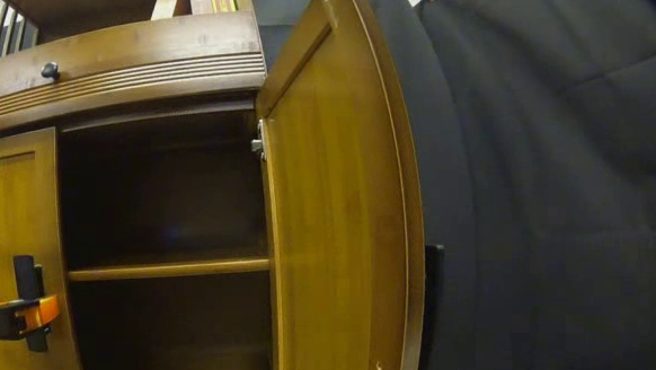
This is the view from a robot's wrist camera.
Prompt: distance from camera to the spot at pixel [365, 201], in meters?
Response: 0.189

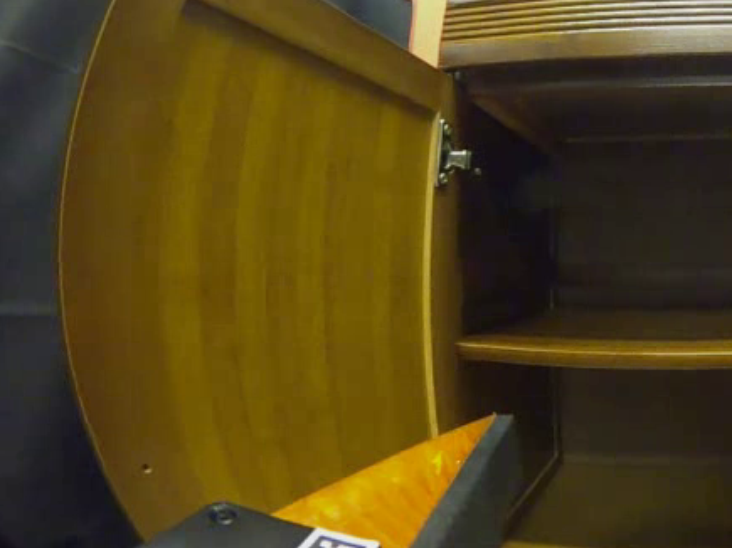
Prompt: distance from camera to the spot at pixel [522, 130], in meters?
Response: 0.506

